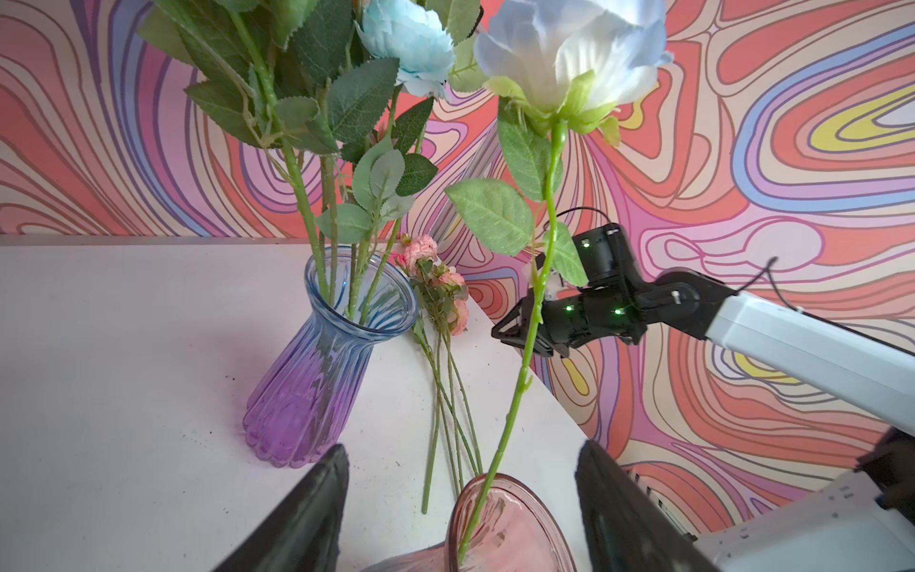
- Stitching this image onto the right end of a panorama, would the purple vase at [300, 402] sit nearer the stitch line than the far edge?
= yes
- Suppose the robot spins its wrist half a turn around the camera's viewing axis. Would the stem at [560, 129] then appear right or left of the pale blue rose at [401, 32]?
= left
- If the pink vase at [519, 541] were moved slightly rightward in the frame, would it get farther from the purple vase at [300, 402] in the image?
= yes
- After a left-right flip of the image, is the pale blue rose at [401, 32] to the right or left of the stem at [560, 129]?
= right
